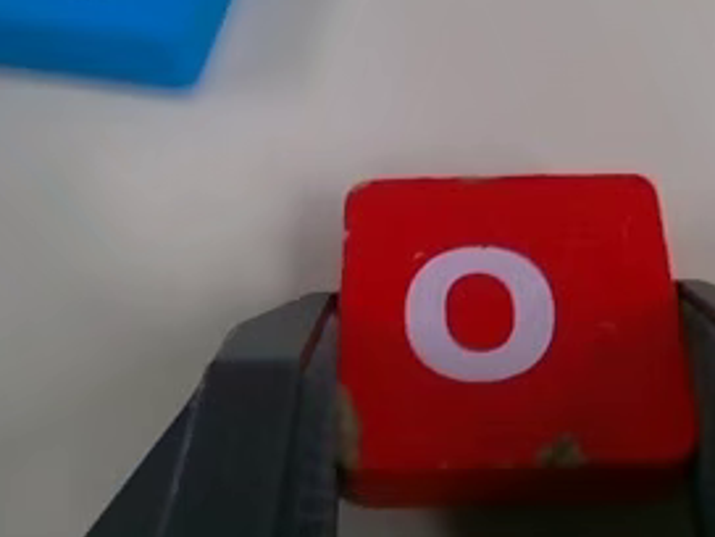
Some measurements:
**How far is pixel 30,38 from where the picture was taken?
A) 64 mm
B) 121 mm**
B) 121 mm

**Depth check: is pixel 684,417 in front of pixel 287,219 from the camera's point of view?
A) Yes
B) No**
A) Yes

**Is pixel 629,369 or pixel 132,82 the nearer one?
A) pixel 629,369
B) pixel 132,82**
A) pixel 629,369

